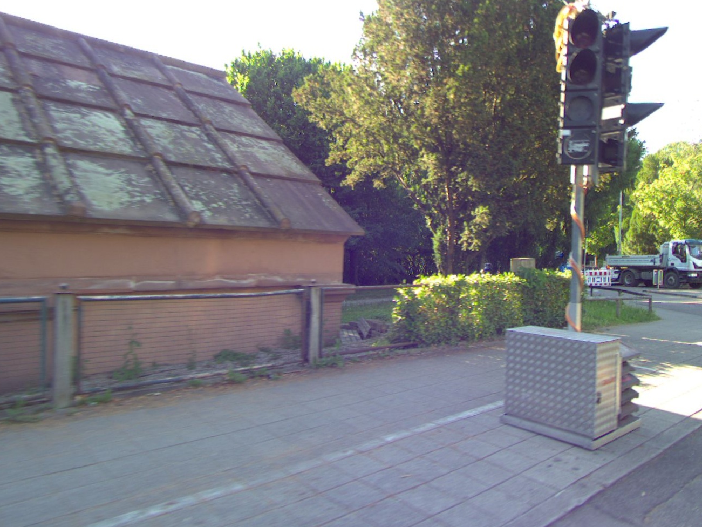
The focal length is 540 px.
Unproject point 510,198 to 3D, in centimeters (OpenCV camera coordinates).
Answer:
(285, -112, 953)

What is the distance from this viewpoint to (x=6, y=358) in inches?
209

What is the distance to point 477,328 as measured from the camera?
8221 mm

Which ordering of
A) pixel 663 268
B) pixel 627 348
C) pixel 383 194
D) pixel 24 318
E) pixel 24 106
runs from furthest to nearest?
pixel 663 268 > pixel 383 194 > pixel 627 348 > pixel 24 106 > pixel 24 318

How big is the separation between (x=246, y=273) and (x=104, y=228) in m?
1.88

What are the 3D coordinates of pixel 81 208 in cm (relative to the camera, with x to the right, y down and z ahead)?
(-272, -54, 545)

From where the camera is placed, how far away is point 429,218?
1077 centimetres

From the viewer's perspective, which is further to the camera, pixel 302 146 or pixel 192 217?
pixel 302 146

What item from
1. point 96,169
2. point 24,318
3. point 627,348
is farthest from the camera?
point 627,348

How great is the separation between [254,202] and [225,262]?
96 centimetres

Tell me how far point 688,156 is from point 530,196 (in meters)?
41.0

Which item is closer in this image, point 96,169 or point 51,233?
point 51,233

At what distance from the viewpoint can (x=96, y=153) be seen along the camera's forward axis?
21.5 ft

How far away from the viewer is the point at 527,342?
8.31 meters

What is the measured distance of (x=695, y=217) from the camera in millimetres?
42795

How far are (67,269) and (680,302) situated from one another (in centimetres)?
2028

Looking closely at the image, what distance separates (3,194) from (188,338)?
2.53m

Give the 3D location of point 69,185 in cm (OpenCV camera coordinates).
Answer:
(-291, -78, 558)

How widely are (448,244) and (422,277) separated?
9.21 feet

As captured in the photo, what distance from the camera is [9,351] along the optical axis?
5.32 metres

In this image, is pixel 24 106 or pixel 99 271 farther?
pixel 24 106

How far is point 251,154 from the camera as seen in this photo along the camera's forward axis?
856 cm

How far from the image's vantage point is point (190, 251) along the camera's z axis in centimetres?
656
